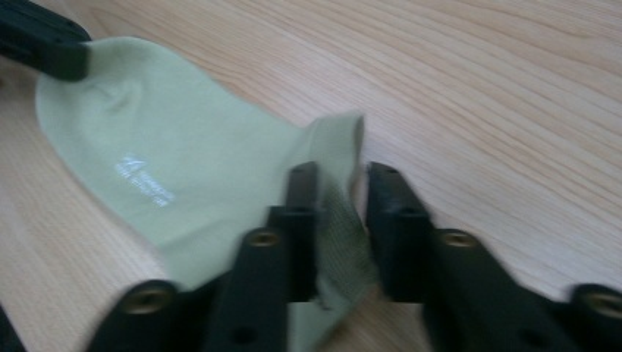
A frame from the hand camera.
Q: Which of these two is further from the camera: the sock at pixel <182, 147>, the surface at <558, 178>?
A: The sock at pixel <182, 147>
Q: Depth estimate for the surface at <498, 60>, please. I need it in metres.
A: 0.15 m
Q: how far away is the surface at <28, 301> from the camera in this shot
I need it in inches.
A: 5 in
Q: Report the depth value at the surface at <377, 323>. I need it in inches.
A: 4 in
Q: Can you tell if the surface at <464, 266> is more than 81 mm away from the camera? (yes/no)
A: No
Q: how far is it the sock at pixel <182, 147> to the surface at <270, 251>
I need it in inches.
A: 4 in
